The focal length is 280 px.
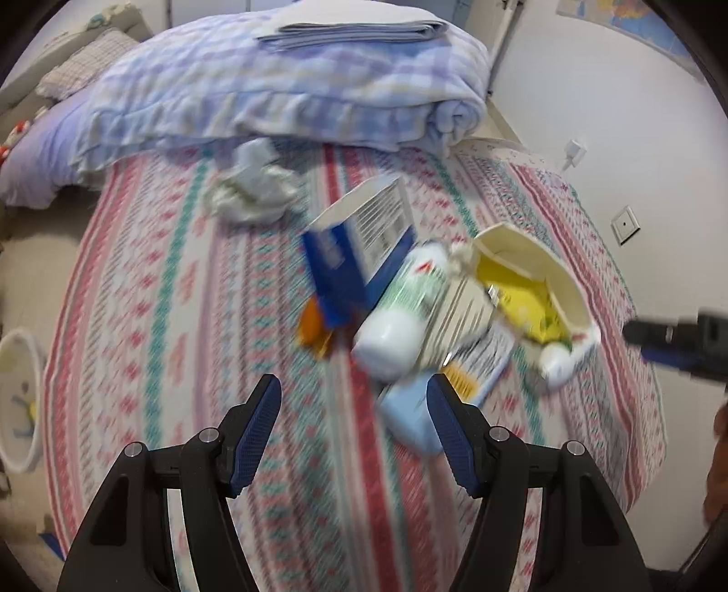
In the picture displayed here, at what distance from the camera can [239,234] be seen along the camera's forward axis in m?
0.242

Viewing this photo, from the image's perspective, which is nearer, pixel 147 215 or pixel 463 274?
pixel 463 274

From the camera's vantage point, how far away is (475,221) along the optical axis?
0.295 m

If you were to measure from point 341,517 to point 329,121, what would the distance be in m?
0.370

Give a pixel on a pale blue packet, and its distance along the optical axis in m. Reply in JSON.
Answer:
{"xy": [409, 414], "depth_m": 0.155}

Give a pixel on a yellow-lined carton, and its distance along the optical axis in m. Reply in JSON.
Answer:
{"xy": [532, 283], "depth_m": 0.217}

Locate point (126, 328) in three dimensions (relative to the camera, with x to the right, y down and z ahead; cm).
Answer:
(-20.0, 1.9, 18.3)

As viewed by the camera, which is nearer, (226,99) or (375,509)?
(375,509)

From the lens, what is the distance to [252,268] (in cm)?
22.7

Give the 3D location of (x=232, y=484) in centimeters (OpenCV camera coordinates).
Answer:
(-3.2, 4.6, 5.7)

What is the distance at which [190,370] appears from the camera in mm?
180

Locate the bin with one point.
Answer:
(13, 400)

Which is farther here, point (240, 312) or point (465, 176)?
point (465, 176)

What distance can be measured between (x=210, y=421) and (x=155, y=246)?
18.2 cm

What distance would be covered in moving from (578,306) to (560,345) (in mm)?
39

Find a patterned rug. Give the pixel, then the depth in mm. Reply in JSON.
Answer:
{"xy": [182, 292], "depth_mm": 207}

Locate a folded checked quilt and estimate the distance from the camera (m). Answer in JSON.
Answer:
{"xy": [282, 96], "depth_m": 0.234}

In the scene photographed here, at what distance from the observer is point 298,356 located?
0.199 meters

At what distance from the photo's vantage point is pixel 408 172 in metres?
0.317

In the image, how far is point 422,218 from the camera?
28.2 cm

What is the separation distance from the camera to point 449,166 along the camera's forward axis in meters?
0.342

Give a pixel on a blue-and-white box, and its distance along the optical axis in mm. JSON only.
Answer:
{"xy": [359, 248], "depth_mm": 156}
